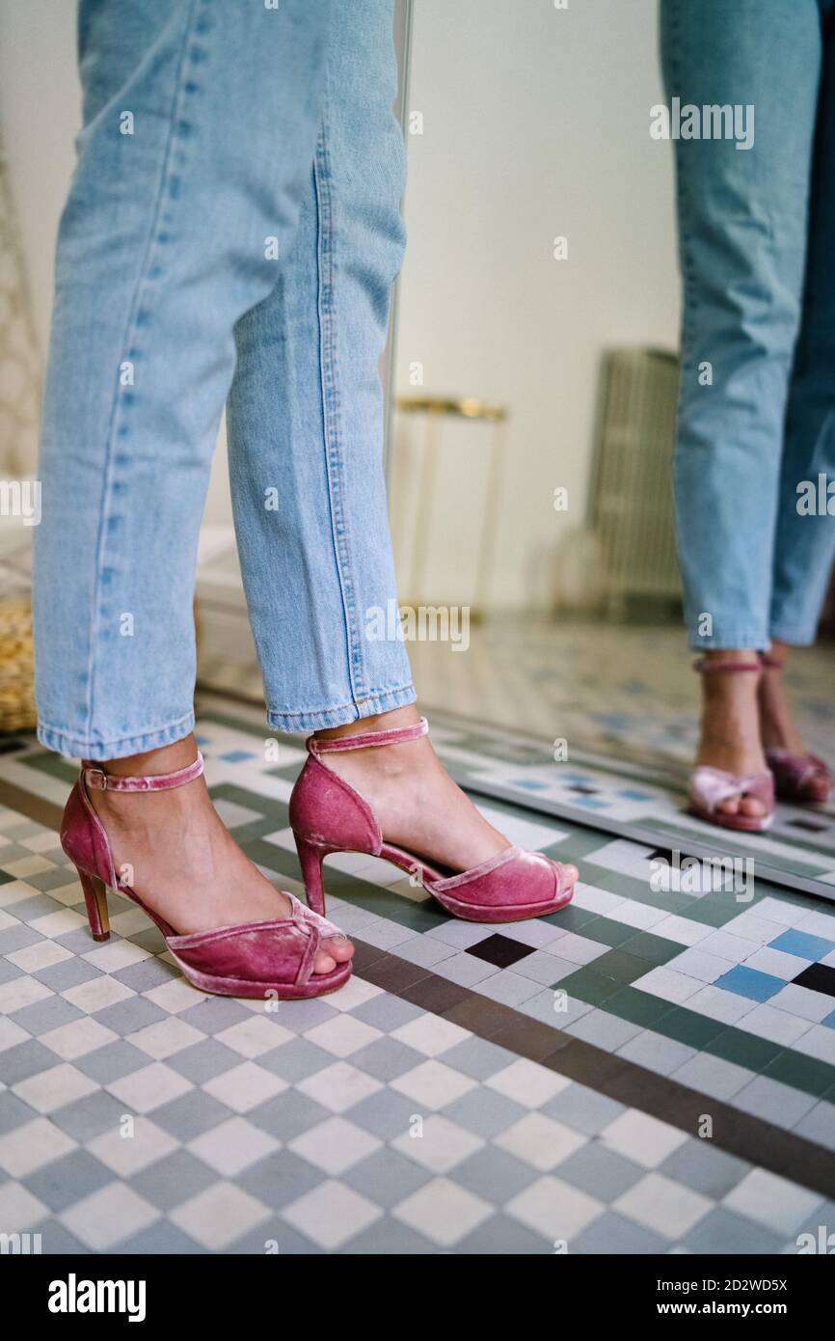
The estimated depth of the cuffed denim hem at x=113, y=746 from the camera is 0.95m.
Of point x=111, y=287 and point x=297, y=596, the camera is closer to point x=111, y=287.
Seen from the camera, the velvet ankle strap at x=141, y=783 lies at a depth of 1.00m.
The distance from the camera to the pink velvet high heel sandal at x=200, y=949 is 1.02m.
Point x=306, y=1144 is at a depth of 0.87m.
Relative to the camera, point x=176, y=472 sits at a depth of 0.94m.
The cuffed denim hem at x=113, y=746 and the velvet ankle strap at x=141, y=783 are 0.05m apart.
